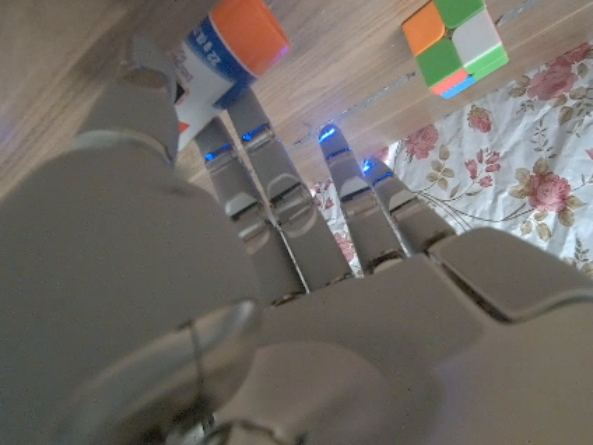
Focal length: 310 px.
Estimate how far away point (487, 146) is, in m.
0.52
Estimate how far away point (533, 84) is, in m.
0.49
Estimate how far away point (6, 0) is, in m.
0.11
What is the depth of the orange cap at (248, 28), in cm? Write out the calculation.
True span ≈ 1.9 cm
Edge pixels: (227, 44), (271, 12)
Apparent span = √((271 - 227)² + (44 - 12)²) = 54 px
Distance from the camera = focal length × true span / apparent span = 310 × 1.9 / 54 = 10.9 cm
